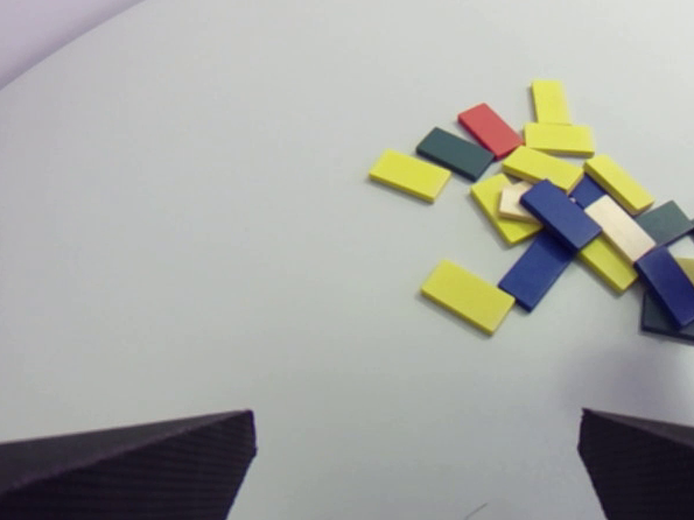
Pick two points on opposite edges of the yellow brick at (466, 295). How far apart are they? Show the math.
True span ≈ 4.2 cm
Endpoints: (431, 273), (504, 318)
Span in the image = √((504 − 431)² + (318 − 273)²) = 86 px
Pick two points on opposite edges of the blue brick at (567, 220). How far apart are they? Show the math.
True span ≈ 4.1 cm
Endpoints: (532, 187), (589, 242)
Span in the image = √((589 − 532)² + (242 − 187)²) = 79 px
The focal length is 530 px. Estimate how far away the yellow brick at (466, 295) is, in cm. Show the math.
Distance = focal length × true span / span in the image = 530 × 4.2 / 86 = 25.9 cm
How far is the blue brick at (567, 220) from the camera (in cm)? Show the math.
Distance = focal length × true span / span in the image = 530 × 4.1 / 79 = 27.5 cm
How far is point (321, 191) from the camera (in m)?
0.298
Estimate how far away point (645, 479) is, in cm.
8.3
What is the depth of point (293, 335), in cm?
25.7
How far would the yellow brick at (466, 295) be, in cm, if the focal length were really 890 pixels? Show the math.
Distance = focal length × true span / span in the image = 890 × 4.2 / 86 = 43.5 cm
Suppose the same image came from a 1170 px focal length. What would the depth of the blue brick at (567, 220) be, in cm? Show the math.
Distance = focal length × true span / span in the image = 1170 × 4.1 / 79 = 60.7 cm
